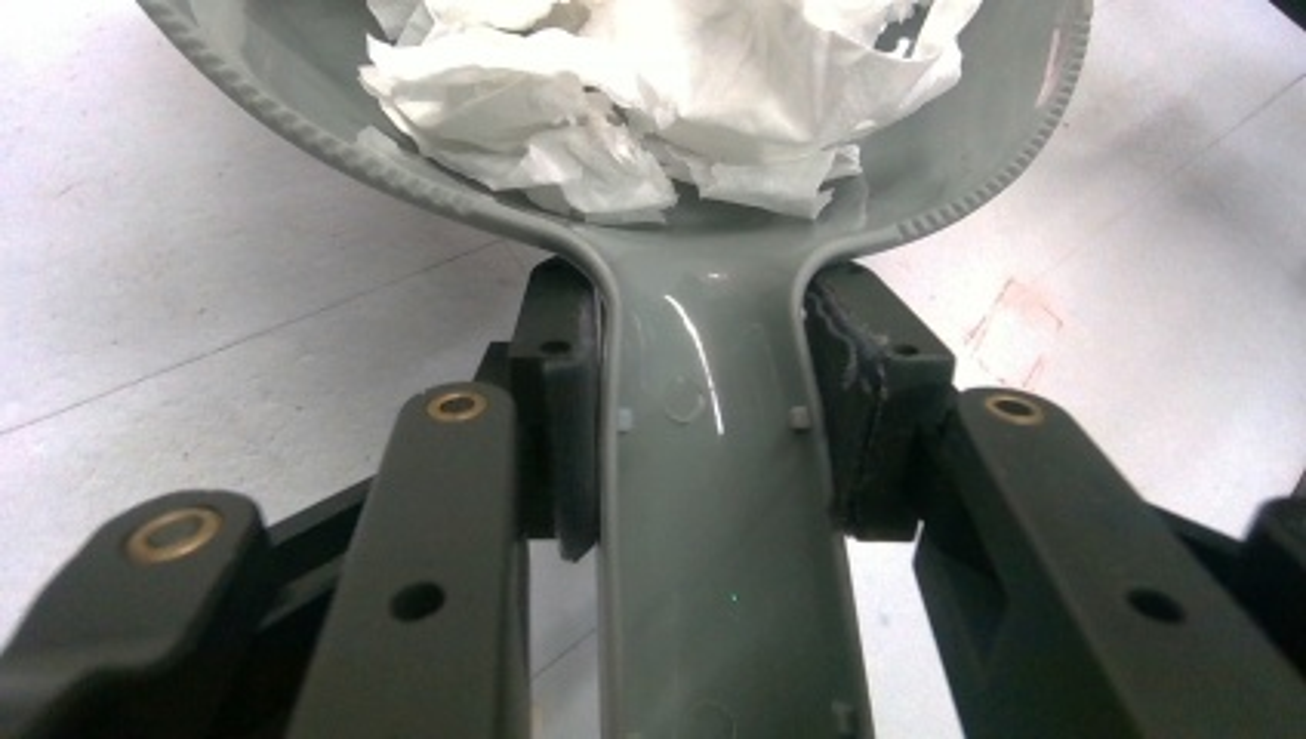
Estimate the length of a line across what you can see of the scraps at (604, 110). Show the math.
Physical span ≈ 8.3 cm
Edge pixels: (386, 110), (913, 110)
Span in pixels = 913 - 386 = 527 px
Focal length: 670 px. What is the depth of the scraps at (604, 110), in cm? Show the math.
Depth = focal length × physical span / span in pixels = 670 × 8.3 / 527 = 10.6 cm
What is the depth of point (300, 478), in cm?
13.5
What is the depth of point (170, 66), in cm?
16.6
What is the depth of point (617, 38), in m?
0.103
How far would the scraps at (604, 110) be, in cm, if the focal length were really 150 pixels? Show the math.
Depth = focal length × physical span / span in pixels = 150 × 8.3 / 527 = 2.4 cm
